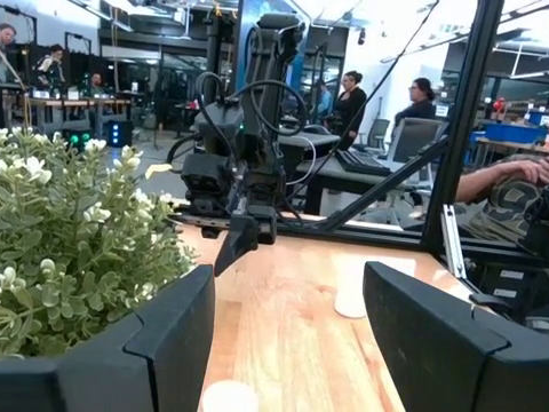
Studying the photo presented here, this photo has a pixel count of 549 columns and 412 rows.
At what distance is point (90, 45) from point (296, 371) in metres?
4.746

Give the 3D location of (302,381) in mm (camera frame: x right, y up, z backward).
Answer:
(27, -170, -357)

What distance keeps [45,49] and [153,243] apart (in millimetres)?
4439

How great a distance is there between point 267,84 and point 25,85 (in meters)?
3.915

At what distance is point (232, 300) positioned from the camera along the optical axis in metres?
0.485

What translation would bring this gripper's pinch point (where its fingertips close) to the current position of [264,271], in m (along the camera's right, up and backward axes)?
(-0.020, -0.083, -0.470)

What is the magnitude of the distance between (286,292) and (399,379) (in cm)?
44.9

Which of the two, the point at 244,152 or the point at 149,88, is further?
the point at 149,88

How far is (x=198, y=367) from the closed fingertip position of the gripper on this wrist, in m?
0.037

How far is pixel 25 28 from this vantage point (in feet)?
12.274

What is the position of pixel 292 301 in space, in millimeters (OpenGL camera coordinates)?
(23, -130, -505)

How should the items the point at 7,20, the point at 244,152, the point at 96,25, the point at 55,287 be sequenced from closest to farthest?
1. the point at 55,287
2. the point at 244,152
3. the point at 7,20
4. the point at 96,25

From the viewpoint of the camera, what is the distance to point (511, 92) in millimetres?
4310

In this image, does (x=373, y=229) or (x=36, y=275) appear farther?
(x=373, y=229)

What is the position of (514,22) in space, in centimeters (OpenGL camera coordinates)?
(259.3, 199.4, -416.9)

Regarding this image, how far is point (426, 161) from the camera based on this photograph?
73.7cm

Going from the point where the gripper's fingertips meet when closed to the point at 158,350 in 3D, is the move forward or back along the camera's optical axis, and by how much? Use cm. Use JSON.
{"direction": "back", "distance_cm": 4.9}

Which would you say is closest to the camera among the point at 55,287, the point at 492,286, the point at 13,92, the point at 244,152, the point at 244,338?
the point at 55,287

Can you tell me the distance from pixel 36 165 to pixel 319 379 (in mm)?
312

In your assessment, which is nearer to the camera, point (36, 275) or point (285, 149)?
point (36, 275)

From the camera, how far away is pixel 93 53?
13.710 feet

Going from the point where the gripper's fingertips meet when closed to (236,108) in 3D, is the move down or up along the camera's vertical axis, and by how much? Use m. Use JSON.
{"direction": "up", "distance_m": 0.152}

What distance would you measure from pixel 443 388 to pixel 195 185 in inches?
16.65

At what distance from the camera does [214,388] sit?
1.082ft

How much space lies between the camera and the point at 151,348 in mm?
59

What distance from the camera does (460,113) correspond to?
0.708 meters

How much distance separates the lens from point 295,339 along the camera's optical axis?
1.383 ft
